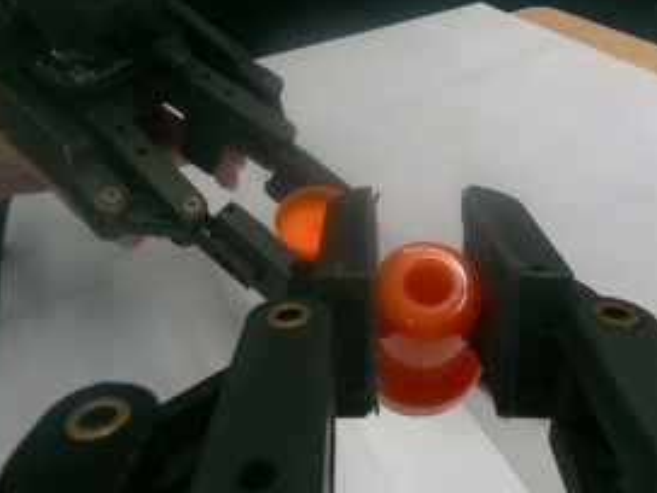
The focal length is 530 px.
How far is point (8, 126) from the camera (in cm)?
16.2
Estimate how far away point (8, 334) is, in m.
0.26
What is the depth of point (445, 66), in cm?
47.2
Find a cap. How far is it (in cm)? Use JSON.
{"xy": [300, 216], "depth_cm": 16.8}
